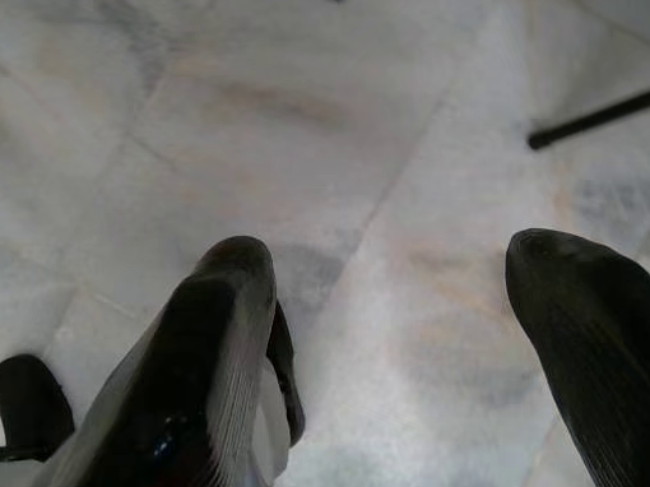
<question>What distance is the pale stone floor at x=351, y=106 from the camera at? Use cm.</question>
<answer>64.9 centimeters</answer>
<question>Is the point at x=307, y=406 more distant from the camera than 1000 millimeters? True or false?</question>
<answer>False</answer>
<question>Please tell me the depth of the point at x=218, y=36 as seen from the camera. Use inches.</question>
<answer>25.6 inches</answer>
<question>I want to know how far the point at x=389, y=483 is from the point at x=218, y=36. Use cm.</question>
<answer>59.8 centimeters</answer>
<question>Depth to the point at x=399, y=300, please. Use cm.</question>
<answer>64.2 centimeters</answer>
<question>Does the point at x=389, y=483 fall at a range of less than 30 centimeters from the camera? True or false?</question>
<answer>False</answer>
